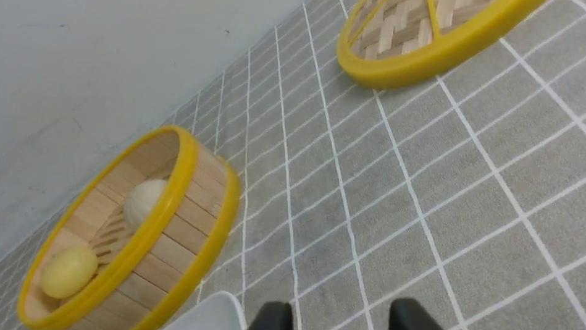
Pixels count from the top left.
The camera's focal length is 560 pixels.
(1) which is nearer, the spot at pixel <464, 258> or the spot at pixel <210, 282>
Solution: the spot at pixel <464, 258>
(2) Is the spot at pixel <388, 235> nearer to the point the photo was taken from than the spot at pixel <388, 144>?
Solution: yes
(3) From where the camera sits, does the spot at pixel <426, 164> lie nearer than the spot at pixel <129, 120>?
Solution: yes
(4) Estimate the distance that separates the spot at pixel <129, 120> and the spot at pixel <71, 152>. Measure in cm. Round it. Don't use digits.
Solution: eleven centimetres
(5) distance from camera to the spot at pixel <71, 152> in cm? Round it. Don't use digits.
Solution: eighty-eight centimetres
(6) need distance the spot at pixel <388, 235> to the spot at pixel <388, 144>
Measure in cm. Round it. Don't use digits.
Solution: nine centimetres
